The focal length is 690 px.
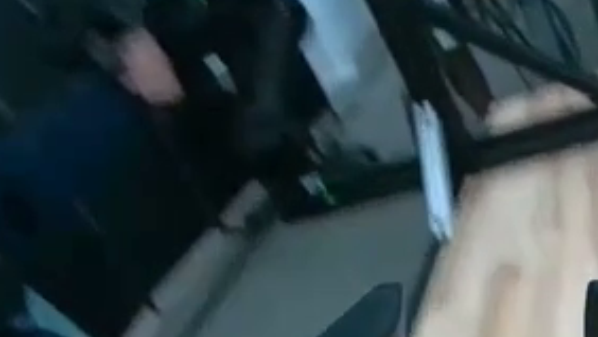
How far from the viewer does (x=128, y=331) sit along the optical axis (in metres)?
2.984

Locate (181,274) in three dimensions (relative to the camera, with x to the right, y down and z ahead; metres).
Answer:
(-0.518, 0.489, 3.318)

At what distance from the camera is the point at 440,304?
0.644 metres

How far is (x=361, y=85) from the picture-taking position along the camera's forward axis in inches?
174.13

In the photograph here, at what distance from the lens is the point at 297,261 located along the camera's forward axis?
2.907 meters

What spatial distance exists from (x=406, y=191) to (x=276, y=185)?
0.587 feet

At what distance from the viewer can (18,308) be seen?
77.3cm

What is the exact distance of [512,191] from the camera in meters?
0.751

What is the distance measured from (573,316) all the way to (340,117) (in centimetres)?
357.4

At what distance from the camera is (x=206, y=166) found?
357.6cm

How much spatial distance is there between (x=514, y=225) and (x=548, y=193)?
56mm

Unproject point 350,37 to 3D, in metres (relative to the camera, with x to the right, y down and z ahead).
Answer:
(0.356, -0.859, 4.586)

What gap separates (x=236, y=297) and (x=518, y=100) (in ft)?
6.981

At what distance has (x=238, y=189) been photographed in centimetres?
374.4

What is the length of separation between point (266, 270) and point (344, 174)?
6.751ft

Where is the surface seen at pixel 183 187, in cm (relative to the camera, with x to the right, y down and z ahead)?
(-51.9, 9.3, 341.7)

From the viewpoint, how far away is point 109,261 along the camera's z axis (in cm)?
298.3
